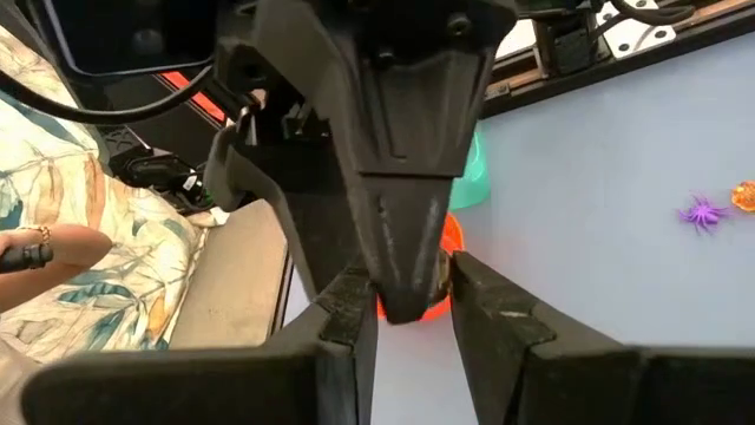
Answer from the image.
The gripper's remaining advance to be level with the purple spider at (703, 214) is 17.1 centimetres.
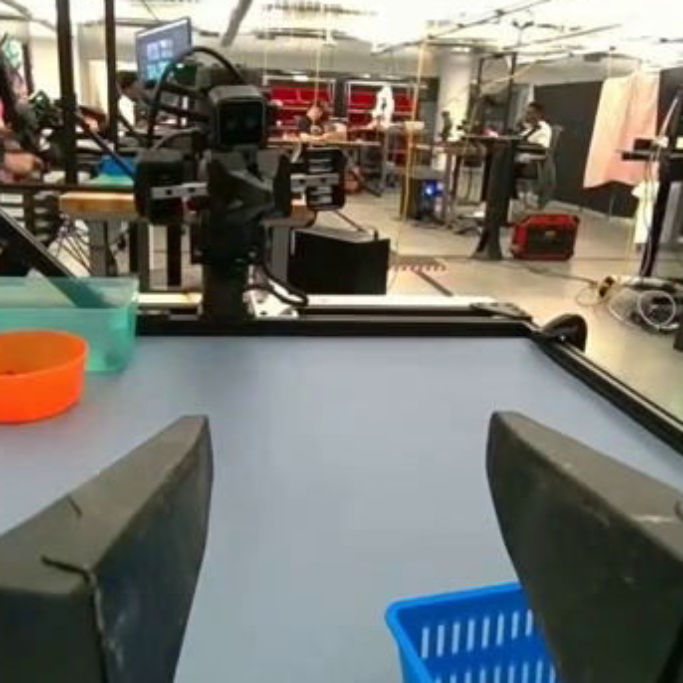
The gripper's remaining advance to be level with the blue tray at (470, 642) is 11.4 centimetres.
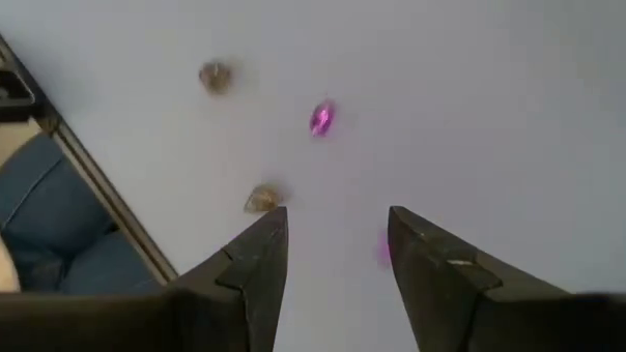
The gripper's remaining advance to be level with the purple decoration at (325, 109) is 13.2 centimetres.
